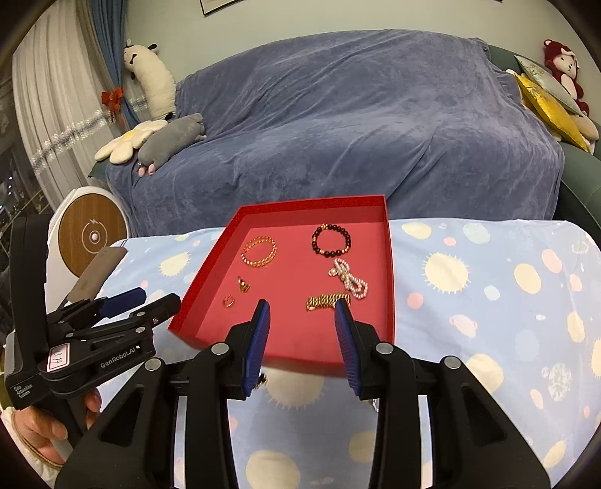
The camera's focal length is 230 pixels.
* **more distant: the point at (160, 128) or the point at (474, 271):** the point at (160, 128)
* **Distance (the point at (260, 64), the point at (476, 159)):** 120.1 cm
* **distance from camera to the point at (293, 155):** 73.8 cm
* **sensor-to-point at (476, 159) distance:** 56.8 cm
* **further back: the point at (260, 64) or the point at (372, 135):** the point at (260, 64)
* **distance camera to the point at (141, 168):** 99.4 cm
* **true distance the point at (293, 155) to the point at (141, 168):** 89.5 cm
